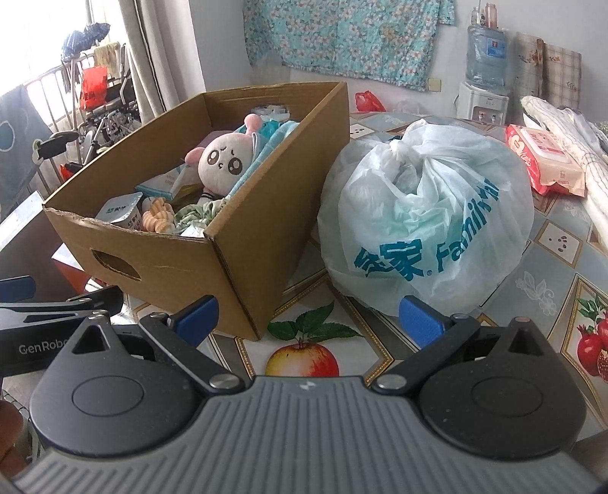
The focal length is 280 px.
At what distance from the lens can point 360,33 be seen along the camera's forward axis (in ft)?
4.803

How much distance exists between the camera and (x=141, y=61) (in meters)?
1.335

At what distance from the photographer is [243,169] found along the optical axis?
1.125 ft

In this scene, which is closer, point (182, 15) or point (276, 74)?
point (182, 15)

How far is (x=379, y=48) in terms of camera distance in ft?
4.801

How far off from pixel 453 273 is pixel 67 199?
1.517 feet

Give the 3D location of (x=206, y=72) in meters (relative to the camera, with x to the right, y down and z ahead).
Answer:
(-0.660, -1.056, 1.529)

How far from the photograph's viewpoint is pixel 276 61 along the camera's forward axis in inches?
71.58

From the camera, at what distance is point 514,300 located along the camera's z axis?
22.8 cm

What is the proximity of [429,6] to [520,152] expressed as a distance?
1472mm

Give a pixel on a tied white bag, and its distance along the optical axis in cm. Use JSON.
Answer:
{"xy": [426, 217], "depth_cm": 19.6}

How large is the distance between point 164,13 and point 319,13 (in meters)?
1.025

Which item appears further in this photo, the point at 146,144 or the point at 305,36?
the point at 305,36

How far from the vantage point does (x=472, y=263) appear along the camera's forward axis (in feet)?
0.625

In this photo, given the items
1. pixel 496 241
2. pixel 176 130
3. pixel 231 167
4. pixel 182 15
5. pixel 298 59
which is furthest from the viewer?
pixel 298 59

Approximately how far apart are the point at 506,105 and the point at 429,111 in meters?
0.541

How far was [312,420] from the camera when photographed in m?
0.047

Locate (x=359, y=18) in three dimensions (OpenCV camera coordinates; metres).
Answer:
(0.317, -1.370, 1.388)
